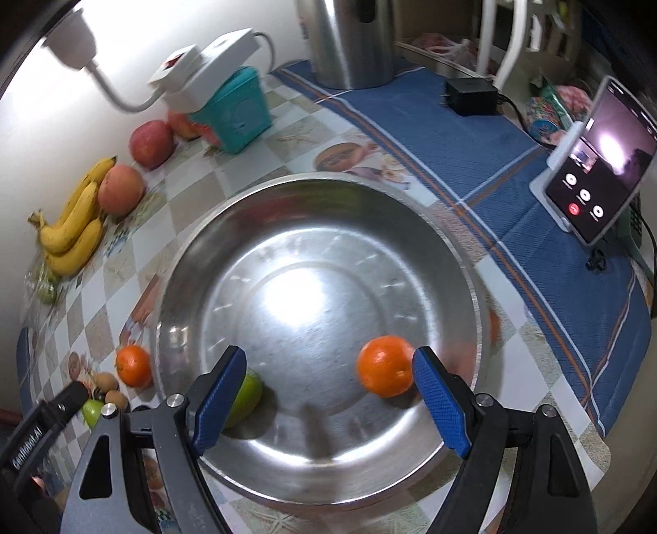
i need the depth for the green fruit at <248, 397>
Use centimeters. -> Approximately 14.0 centimeters.
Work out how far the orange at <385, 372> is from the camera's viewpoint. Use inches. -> Estimated at 5.1 inches.
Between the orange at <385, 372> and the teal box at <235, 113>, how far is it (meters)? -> Close to 0.272 meters.
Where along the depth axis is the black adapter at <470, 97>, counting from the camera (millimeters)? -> It's 200 millimeters away.
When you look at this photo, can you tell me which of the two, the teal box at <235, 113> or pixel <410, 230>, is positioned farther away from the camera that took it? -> the teal box at <235, 113>
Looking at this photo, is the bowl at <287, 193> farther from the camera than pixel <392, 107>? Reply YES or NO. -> NO
